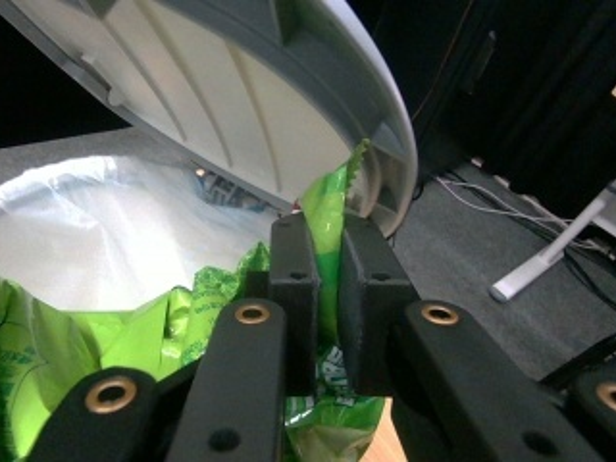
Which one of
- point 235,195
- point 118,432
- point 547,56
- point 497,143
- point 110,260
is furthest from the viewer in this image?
point 497,143

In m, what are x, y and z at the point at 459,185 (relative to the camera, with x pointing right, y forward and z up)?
(0.703, 2.014, 0.212)

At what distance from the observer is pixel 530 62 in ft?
5.85

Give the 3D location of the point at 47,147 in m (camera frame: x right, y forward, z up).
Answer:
(-0.812, 1.240, 0.261)

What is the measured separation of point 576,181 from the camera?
6.182 feet

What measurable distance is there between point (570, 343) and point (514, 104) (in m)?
1.05

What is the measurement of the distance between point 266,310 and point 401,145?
0.06 m

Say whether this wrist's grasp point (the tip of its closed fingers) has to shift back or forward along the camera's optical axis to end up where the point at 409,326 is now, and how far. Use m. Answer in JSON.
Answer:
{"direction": "back", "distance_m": 0.042}

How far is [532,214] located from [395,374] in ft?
7.00

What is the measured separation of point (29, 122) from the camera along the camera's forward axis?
45.21 inches

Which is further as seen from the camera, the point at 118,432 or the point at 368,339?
the point at 368,339

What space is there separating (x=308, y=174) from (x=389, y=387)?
11.8 cm

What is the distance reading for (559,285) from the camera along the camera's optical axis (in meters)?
1.67

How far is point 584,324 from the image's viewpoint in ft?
5.10

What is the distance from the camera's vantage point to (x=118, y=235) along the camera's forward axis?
0.867 ft

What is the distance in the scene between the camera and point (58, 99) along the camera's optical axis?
3.778ft

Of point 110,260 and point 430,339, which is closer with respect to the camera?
point 430,339

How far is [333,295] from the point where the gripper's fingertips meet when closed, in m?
0.02

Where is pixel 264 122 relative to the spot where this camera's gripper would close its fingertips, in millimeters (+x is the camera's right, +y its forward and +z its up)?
(-18, 48, 48)

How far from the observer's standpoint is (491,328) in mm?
1424

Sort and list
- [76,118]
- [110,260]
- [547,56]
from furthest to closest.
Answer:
[547,56] → [76,118] → [110,260]

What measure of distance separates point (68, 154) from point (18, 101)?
0.20 meters

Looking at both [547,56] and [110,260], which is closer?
[110,260]

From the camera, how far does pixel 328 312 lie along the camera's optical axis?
9.1 centimetres

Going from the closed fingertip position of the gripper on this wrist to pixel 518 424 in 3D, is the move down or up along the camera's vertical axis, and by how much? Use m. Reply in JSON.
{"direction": "down", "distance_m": 0.017}

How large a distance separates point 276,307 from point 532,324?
1638 millimetres

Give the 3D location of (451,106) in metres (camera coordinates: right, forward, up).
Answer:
(0.511, 1.538, 0.446)
